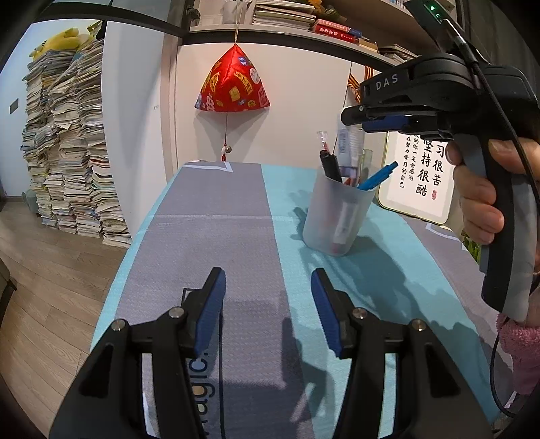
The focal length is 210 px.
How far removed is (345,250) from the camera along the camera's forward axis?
24.3 cm

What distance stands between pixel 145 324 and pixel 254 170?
1.246 ft

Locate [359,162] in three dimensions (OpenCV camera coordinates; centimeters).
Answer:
(9.5, -6.3, 20.4)

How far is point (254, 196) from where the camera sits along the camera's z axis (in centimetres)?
33.3

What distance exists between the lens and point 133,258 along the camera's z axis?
0.20 metres

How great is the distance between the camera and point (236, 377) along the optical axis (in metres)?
0.12

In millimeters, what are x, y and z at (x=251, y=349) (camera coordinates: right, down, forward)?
(-16, 105, 146)

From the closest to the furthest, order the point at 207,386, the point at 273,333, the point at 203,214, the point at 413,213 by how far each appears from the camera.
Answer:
the point at 207,386, the point at 273,333, the point at 203,214, the point at 413,213

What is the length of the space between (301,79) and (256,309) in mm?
594

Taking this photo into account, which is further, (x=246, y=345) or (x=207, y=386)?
(x=246, y=345)

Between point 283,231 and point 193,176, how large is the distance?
212 mm

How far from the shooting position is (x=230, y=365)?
0.13 m

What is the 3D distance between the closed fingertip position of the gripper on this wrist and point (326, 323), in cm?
5.7

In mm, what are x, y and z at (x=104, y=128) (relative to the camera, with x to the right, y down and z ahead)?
(-542, -298, 457)

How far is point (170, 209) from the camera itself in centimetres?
27.6

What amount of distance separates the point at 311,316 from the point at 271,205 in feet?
0.60

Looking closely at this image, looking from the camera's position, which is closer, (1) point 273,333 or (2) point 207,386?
(2) point 207,386

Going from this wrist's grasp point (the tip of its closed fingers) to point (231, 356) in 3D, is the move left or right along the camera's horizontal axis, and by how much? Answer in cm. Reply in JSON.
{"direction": "left", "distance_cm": 3.2}

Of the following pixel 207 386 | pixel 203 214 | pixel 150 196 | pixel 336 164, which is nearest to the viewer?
pixel 207 386

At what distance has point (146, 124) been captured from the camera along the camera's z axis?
1.578 feet

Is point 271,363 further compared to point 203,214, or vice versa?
point 203,214

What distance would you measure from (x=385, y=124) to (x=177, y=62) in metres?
0.59

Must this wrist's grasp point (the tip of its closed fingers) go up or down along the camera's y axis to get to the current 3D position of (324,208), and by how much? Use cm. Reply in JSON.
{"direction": "up", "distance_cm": 4.8}

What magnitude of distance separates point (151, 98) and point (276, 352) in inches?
25.08

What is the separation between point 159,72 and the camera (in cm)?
39.3

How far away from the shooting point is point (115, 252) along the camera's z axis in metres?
0.80

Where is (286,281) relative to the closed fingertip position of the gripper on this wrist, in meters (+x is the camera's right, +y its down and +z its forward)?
(0.015, 0.028, 0.078)
